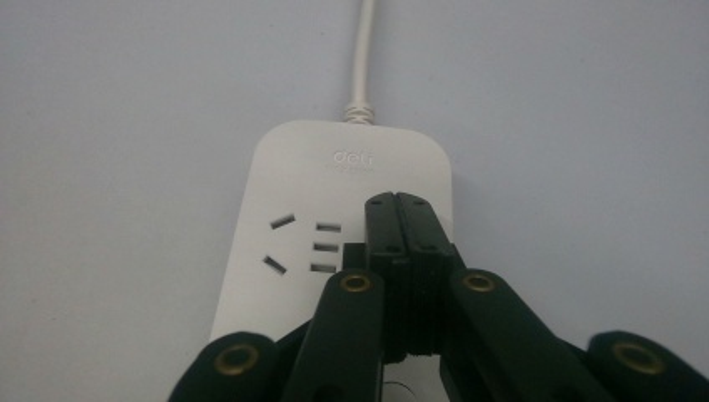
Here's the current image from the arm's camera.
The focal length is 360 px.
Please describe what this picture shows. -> A black robotic gripper is positioned over a white power strip with a white cord, which rests on a plain, pale surface.
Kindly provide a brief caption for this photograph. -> Black gripper above a white power strip
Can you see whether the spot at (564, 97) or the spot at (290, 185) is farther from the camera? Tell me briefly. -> That would be the spot at (564, 97).
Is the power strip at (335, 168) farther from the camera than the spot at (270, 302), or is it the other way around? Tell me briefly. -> The farther one is the power strip at (335, 168).
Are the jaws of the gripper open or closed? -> The jaws of the gripper are closed.
